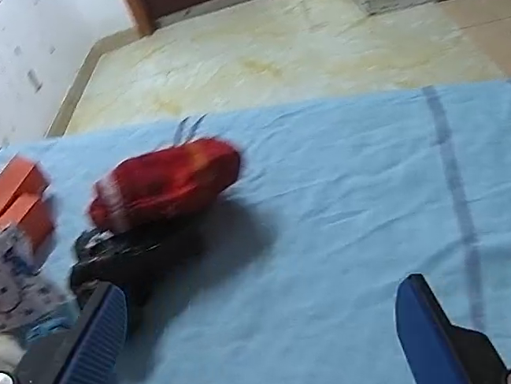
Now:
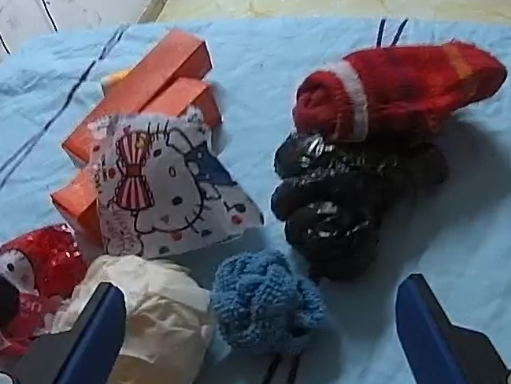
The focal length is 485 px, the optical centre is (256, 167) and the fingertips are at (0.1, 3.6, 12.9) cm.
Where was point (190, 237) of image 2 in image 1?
[18, 316]
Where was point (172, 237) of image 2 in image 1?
[6, 317]
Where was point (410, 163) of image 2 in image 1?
[169, 241]
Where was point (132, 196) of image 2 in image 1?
out of view
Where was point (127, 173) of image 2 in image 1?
out of view
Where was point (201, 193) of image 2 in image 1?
[18, 283]
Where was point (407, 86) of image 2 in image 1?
[154, 183]
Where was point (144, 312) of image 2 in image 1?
out of view
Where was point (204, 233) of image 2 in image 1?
[27, 312]
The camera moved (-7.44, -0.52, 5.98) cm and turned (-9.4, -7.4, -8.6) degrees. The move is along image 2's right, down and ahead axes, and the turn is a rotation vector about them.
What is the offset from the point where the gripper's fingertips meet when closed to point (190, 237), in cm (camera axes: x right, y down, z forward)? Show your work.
In image 1: (18, 316)
Lens distortion: too large to triangulate
Depth ≈ 18.1 cm
Right of the camera = (x − centre x) × depth ÷ focal length = (190 − 256) × 18.1 ÷ 485 = -2.5 cm
Down from the camera = (y − centre y) × depth ÷ focal length = (237 − 167) × 18.1 ÷ 485 = 2.6 cm
Offset = (right, down, depth) − fingertips = (-2.5, 2.6, 18.1) − (0.1, 3.6, 12.9) = (-2.6, -1.0, 5.2) cm
If I closed now, would that point be between the fingertips? no
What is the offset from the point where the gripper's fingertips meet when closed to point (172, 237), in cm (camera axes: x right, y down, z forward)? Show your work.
In image 1: (6, 317)
Lens distortion: too large to triangulate
Depth ≈ 18.0 cm
Right of the camera = (x − centre x) × depth ÷ focal length = (172 − 256) × 18.0 ÷ 485 = -3.1 cm
Down from the camera = (y − centre y) × depth ÷ focal length = (237 − 167) × 18.0 ÷ 485 = 2.6 cm
Offset = (right, down, depth) − fingertips = (-3.1, 2.6, 18.0) − (0.1, 3.6, 12.9) = (-3.2, -1.0, 5.1) cm
If I closed now, would that point be between the fingertips? no
